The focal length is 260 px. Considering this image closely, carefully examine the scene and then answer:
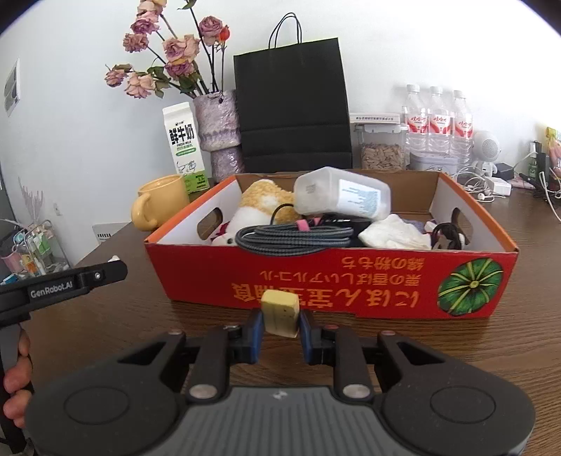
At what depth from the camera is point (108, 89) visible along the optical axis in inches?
26.52

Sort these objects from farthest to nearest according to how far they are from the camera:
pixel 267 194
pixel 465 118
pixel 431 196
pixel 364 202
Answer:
pixel 465 118 → pixel 431 196 → pixel 267 194 → pixel 364 202

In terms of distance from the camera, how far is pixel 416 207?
35.9 centimetres

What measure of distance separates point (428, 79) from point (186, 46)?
0.573 m

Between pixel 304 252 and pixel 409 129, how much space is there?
0.528 meters

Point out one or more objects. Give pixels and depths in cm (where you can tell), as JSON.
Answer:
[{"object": "translucent plastic lidded container", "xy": [342, 196], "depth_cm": 22.1}, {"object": "small yellowish rectangular block", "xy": [281, 312], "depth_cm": 13.6}, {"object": "coiled grey braided cable", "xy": [298, 237]}]

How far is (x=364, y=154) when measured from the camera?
0.515 meters

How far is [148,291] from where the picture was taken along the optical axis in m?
0.284

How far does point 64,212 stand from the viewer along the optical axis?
3.675 feet

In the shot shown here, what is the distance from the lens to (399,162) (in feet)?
1.640

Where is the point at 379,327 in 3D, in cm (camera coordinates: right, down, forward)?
(8.0, 6.1, 19.7)

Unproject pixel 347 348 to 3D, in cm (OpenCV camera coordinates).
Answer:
(2.1, 3.1, 7.9)

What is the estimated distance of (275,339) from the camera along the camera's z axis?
0.204m

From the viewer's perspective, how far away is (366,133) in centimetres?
48.8

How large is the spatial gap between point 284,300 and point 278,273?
0.206 ft

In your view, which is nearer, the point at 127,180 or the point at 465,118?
the point at 465,118

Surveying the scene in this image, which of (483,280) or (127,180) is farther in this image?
(127,180)
